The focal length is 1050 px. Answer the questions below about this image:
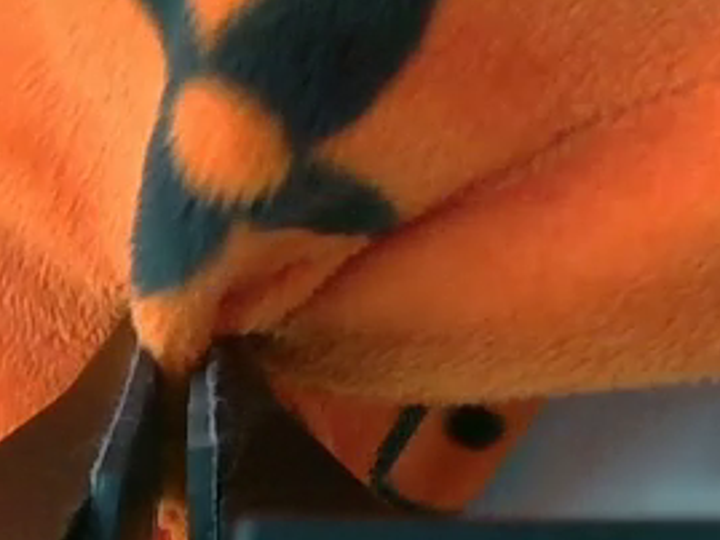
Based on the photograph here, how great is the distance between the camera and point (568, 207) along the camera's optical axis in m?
0.13

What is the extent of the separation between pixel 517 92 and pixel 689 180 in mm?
23

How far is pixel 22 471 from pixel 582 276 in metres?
0.07

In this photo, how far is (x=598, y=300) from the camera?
5.18 inches

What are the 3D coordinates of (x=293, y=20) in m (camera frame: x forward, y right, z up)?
(0.127, -0.008, 0.031)

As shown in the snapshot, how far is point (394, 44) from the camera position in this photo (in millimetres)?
128

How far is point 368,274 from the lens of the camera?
138mm

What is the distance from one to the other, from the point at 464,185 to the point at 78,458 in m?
0.07

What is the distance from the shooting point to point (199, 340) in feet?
0.41

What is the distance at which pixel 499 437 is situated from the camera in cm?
16.9

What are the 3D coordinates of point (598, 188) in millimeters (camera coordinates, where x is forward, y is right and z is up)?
(132, 29, 10)

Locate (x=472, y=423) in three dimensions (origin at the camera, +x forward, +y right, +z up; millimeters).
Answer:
(165, 17, -23)

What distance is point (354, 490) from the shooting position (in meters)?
0.09

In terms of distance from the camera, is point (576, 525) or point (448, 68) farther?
point (448, 68)

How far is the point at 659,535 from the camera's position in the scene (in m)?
0.04

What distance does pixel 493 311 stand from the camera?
0.14 meters

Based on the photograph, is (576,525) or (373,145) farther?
(373,145)

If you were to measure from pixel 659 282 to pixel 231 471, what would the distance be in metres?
0.06
